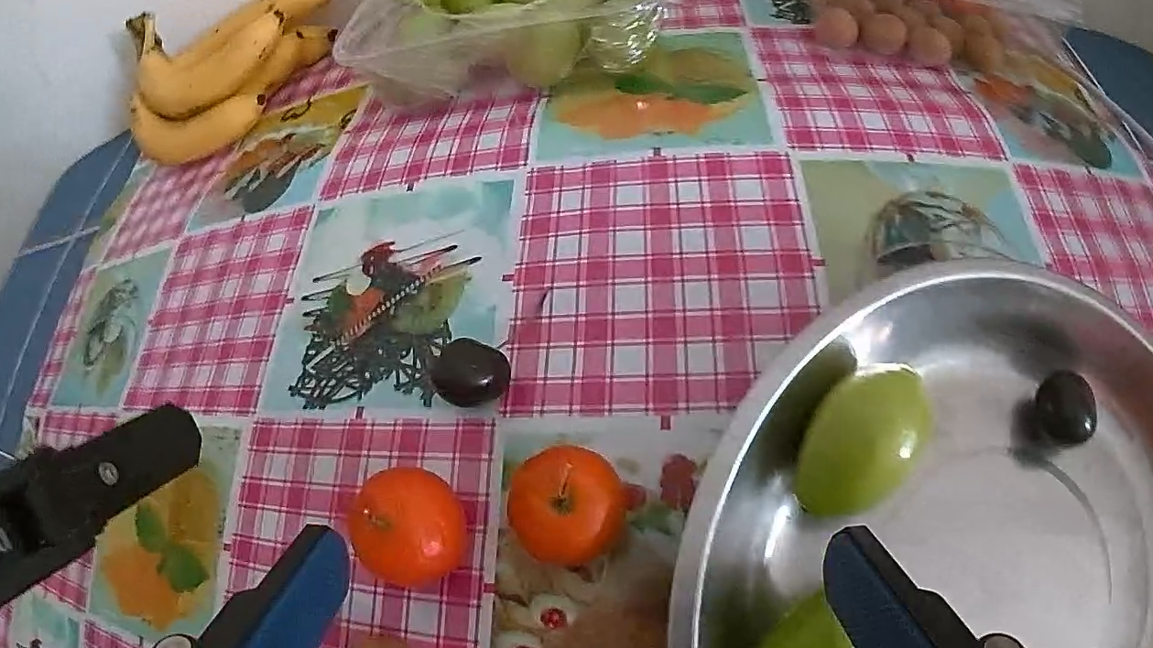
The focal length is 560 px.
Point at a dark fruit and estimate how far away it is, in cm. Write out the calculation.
Pixel: (471, 373)
Edge pixels: (434, 360), (506, 389)
Apparent size = √((506 − 434)² + (389 − 360)²) = 78 px
Actual size ≈ 2.9 cm
Distance = focal length × actual size / apparent size = 560 × 2.9 / 78 = 20.8 cm
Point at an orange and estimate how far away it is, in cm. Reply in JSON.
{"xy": [404, 523], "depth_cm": 16.5}
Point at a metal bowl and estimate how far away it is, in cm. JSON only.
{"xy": [1025, 534], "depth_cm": 15.1}
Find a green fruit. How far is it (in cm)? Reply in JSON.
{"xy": [867, 432], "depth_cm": 14.9}
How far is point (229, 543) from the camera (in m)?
0.21
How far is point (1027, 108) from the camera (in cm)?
22.8
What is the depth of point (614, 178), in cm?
24.9
